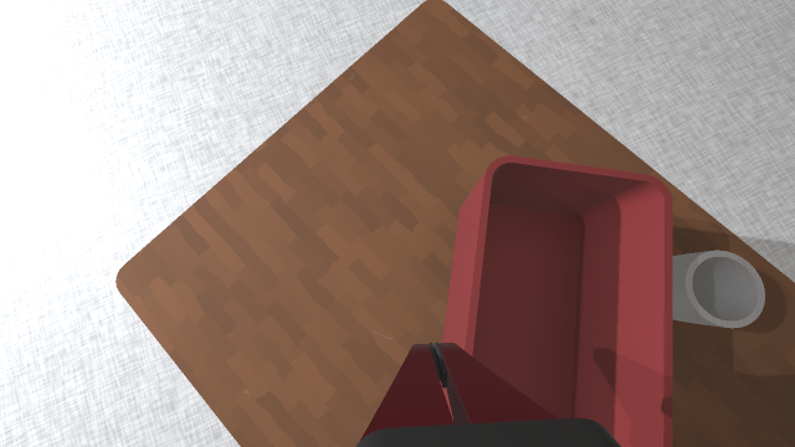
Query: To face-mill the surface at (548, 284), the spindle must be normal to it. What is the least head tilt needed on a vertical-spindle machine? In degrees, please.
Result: 0
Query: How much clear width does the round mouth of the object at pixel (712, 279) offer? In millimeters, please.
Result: 40
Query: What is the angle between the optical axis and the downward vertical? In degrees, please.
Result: 11
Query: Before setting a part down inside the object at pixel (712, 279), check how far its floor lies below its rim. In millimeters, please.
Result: 57
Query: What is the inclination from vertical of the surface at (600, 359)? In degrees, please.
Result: 0
